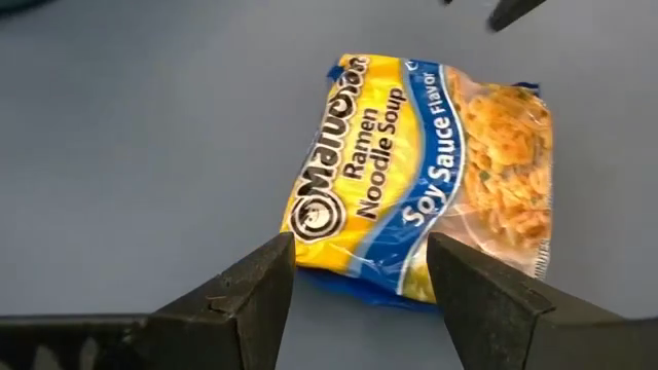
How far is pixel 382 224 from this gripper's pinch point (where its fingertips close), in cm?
1.8

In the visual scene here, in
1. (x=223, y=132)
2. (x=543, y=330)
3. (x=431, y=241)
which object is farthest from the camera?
(x=223, y=132)

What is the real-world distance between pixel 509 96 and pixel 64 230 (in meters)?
0.21

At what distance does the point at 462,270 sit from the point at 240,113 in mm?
141

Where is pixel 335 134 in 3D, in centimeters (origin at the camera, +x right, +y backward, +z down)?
(0.2, -14.1, -2.3)

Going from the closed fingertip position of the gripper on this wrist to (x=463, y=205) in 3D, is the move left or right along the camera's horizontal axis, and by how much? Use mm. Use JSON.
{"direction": "right", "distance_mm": 40}

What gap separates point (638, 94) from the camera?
0.21m

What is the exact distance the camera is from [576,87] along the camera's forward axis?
0.20m

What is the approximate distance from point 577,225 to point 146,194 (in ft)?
0.69

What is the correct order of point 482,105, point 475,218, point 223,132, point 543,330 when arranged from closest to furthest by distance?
1. point 543,330
2. point 475,218
3. point 482,105
4. point 223,132

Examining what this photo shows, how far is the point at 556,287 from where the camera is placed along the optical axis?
0.497 feet

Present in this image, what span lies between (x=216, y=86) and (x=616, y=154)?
0.749 ft

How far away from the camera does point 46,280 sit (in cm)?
13.7

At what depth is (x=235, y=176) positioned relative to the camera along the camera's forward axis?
163 millimetres

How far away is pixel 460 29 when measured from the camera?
0.722 feet

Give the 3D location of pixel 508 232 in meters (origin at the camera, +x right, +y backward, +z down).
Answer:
(0.065, -0.122, 0.016)

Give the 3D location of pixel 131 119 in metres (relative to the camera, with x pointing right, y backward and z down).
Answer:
(-0.105, -0.173, -0.036)

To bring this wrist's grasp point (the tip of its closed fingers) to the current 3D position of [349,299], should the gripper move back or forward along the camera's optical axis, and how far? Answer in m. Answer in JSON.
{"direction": "forward", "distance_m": 0.033}

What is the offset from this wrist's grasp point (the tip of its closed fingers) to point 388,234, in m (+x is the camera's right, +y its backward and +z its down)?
(0.011, -0.014, -0.002)

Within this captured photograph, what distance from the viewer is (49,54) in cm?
18.7

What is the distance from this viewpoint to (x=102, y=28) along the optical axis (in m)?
0.20

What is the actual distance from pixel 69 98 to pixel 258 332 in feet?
0.59

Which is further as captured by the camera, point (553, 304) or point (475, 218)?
point (475, 218)

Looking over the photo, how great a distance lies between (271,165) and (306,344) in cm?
8.4

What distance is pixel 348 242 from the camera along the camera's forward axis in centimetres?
12.3

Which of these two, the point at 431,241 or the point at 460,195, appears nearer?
the point at 431,241

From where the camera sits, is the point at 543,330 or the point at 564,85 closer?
the point at 543,330
